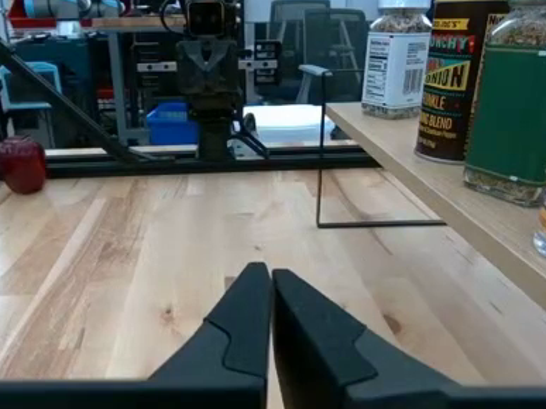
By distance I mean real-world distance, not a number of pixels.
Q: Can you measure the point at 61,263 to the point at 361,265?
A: 12.4 inches.
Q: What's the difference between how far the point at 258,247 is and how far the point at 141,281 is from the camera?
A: 2.8 inches.
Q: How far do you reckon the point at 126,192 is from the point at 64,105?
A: 6.7 inches.
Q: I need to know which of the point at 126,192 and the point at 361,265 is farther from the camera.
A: The point at 126,192.
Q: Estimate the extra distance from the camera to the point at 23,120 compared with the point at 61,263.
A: 80.5 inches.
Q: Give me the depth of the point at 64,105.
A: 26.5 inches.
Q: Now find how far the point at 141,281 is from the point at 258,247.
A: 5.3 inches.
